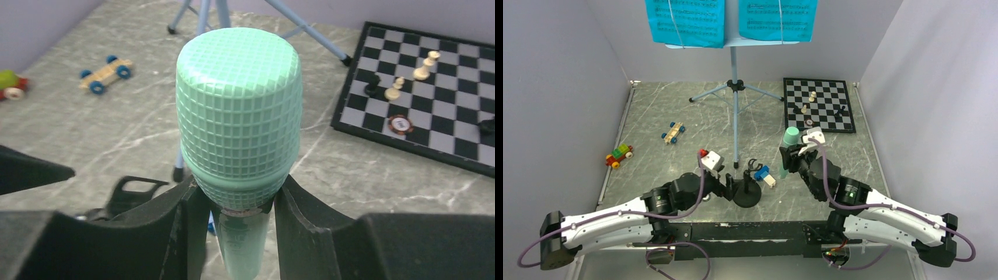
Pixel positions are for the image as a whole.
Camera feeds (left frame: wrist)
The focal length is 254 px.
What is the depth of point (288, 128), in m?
0.082
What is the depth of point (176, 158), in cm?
45.4
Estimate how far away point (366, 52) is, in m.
0.532
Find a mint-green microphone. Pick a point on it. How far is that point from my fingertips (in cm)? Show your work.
Where the fingertips would meet: at (242, 170), depth: about 14.9 cm
Mint-green microphone: at (238, 117), depth: about 7.0 cm
Ahead = object depth - fingertip depth = 7.0 - 14.9 = -7.9 cm
Right of the fingertips: about 0.2 cm
Down from the fingertips: about -2.5 cm
Straight-line distance = sqrt(ahead^2 + right^2 + down^2) = sqrt((-7.9)^2 + 0.2^2 + (-2.5)^2) = 8.3 cm
